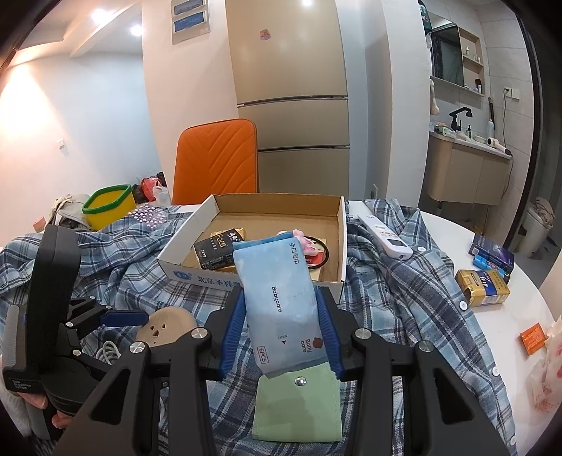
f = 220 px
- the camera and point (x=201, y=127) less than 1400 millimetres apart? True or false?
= true
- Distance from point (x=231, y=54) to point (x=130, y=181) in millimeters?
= 2761
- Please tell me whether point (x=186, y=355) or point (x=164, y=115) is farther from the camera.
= point (x=164, y=115)
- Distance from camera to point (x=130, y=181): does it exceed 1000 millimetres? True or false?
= true
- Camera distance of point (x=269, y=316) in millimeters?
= 108
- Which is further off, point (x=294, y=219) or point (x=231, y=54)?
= point (x=231, y=54)
